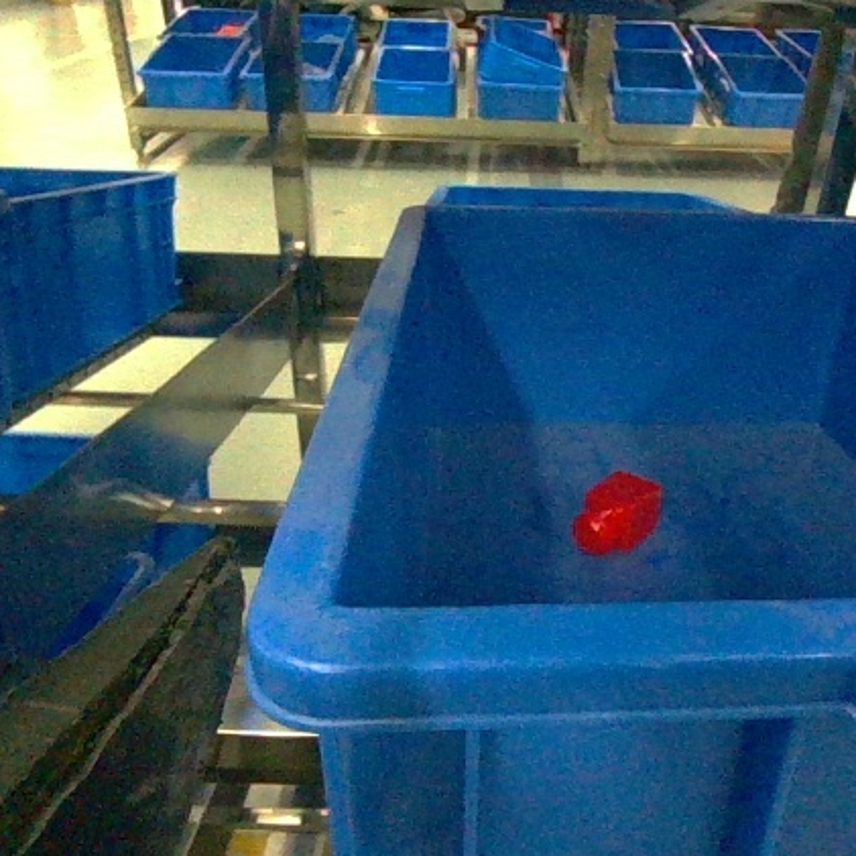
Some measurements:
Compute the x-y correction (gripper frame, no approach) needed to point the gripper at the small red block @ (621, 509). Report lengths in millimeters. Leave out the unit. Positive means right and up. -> 58, -240
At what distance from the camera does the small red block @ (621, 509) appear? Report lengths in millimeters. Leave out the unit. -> 487
